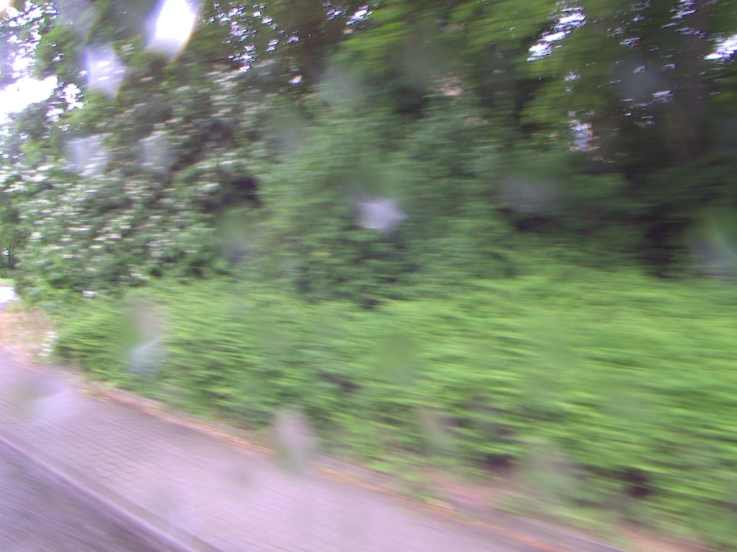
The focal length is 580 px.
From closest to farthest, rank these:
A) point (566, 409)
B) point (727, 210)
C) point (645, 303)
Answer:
1. point (566, 409)
2. point (645, 303)
3. point (727, 210)

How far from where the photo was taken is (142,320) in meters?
7.22

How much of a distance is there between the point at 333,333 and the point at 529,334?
1.71 meters

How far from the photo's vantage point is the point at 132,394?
7.09 meters

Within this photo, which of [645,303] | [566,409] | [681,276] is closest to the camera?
[566,409]

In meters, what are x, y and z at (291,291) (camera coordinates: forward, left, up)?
(6.22, 0.84, -0.16)

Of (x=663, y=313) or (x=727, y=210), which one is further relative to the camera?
(x=727, y=210)

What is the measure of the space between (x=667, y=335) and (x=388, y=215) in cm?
357

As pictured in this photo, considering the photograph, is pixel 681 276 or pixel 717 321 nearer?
pixel 717 321

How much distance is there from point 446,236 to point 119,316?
4.49 m

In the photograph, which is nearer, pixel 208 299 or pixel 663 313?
pixel 663 313

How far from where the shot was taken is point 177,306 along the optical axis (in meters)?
6.61

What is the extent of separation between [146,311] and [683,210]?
21.3 feet

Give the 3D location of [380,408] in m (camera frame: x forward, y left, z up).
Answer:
(4.99, -0.11, -1.10)

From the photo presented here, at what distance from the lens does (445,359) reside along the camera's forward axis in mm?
4763

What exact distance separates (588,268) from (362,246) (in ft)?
8.87

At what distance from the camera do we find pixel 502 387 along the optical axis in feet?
14.5

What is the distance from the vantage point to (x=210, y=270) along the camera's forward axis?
313 inches

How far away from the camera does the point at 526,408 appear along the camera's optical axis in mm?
4227

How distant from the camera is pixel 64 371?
8336 mm

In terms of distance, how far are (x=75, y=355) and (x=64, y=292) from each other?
3026mm

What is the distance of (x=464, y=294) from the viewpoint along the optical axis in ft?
18.5

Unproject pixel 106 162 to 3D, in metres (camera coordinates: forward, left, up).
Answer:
(8.57, 3.90, 1.62)
